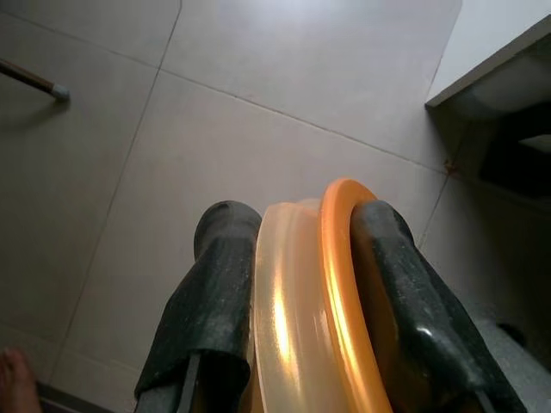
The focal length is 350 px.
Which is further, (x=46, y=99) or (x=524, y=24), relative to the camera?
(x=46, y=99)

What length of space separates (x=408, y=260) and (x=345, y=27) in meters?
0.688

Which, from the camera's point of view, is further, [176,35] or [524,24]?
[176,35]

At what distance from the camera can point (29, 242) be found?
732 mm

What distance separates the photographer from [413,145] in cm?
65.4

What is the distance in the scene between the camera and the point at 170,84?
660mm

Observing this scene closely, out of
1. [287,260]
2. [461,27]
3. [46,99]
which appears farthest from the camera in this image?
[46,99]

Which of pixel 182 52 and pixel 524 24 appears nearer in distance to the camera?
pixel 524 24

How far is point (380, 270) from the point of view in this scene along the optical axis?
2.57 inches

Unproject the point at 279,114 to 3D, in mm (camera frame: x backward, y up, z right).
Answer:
(-657, 173, 1)

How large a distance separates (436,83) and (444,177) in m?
0.171

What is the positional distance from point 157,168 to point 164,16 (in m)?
0.288

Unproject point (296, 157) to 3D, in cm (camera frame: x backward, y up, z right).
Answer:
(-65.6, 9.3, 3.3)

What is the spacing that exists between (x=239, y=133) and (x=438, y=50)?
402mm

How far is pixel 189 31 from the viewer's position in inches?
25.93

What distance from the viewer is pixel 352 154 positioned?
25.76 inches

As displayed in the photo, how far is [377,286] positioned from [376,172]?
24.29 inches

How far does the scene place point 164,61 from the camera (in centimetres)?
66.1

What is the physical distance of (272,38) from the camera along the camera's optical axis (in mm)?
655

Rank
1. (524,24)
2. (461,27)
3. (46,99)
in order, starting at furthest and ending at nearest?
(46,99) → (461,27) → (524,24)

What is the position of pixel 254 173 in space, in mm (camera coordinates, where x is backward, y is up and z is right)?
(-657, 63, -45)

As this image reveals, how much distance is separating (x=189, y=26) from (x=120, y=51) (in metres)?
0.141

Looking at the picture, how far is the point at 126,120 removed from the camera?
0.667m
